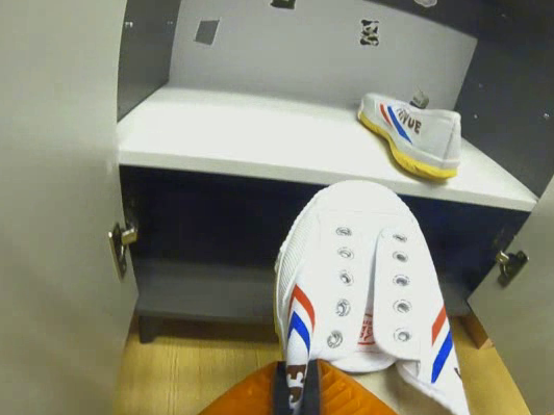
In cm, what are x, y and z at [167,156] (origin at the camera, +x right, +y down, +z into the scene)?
(-10.3, -5.4, 29.7)

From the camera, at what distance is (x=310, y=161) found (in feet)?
1.062

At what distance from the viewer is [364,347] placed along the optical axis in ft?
0.464

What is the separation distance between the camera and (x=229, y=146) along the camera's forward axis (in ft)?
1.062

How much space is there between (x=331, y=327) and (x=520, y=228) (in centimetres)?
40.9

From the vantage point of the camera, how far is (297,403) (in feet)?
0.335

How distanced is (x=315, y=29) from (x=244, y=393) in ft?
1.734

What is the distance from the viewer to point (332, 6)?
42.4 cm

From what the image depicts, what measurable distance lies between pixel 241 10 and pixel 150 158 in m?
0.316

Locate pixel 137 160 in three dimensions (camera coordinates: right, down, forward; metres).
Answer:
(-0.133, -0.051, 0.297)

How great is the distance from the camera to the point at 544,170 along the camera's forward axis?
34.9 cm

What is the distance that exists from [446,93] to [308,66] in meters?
0.271

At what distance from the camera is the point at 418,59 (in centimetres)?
49.0

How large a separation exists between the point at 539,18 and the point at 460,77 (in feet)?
0.733

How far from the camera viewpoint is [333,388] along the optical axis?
0.110 m

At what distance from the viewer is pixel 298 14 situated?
1.411 ft

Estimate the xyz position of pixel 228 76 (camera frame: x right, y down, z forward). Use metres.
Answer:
(-0.079, -0.237, 0.489)
